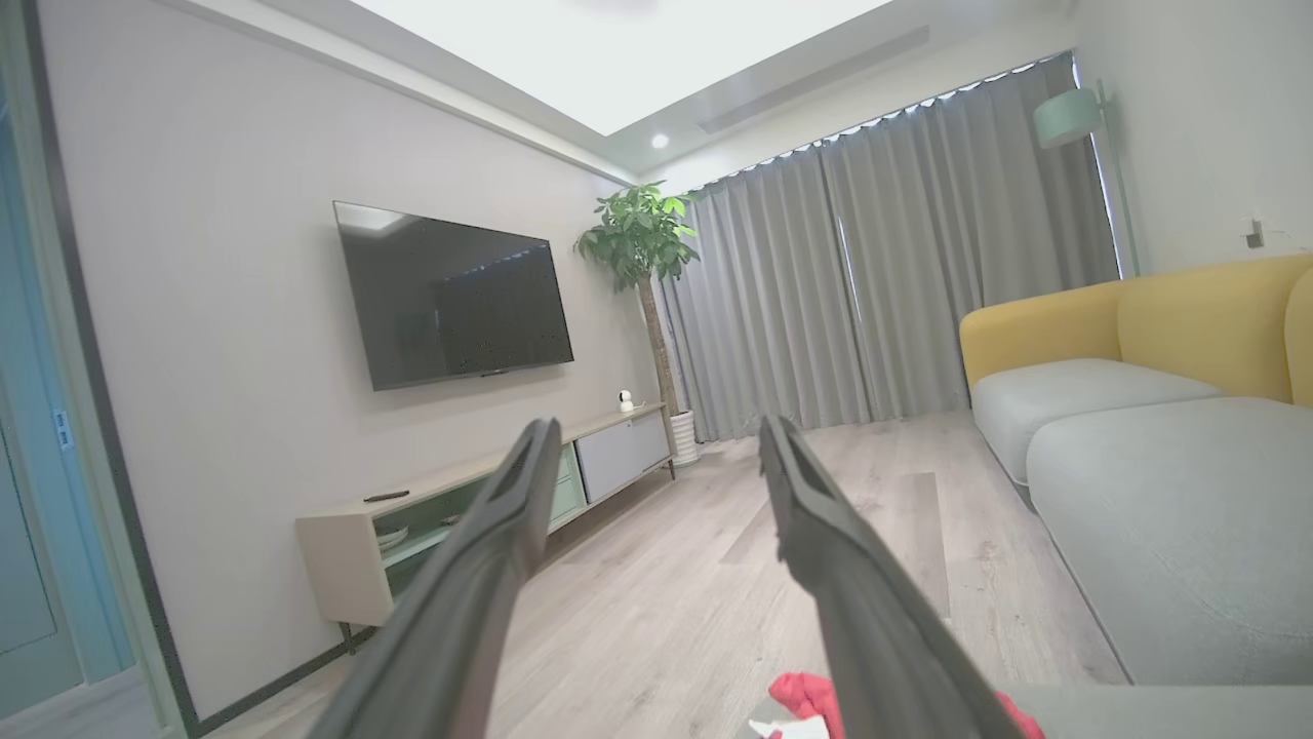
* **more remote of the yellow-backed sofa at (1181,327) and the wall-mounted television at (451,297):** wall-mounted television
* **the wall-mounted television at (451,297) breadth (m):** 0.71
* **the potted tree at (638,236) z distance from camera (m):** 3.26
